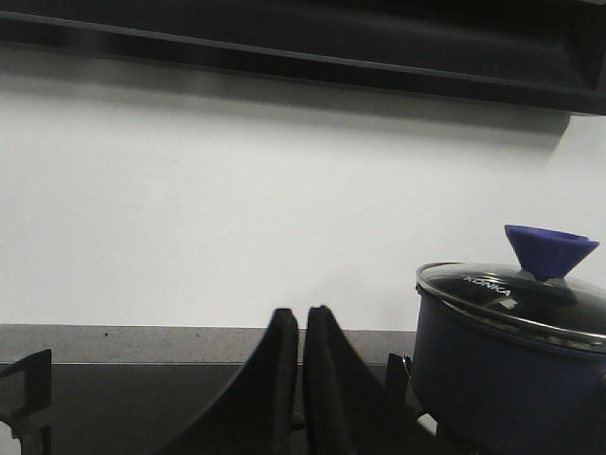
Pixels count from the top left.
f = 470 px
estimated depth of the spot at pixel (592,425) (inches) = 10.5
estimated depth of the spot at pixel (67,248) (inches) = 20.9
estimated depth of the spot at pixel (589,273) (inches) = 25.7
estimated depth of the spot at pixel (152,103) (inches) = 20.3
